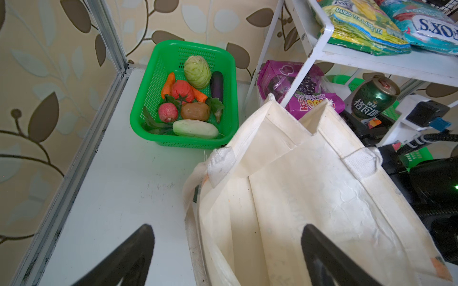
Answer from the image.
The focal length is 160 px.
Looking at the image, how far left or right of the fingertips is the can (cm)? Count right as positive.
27.7
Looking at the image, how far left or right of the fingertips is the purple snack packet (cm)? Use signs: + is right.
11.1
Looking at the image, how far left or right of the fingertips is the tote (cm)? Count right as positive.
13.3
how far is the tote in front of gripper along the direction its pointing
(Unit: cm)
19.6
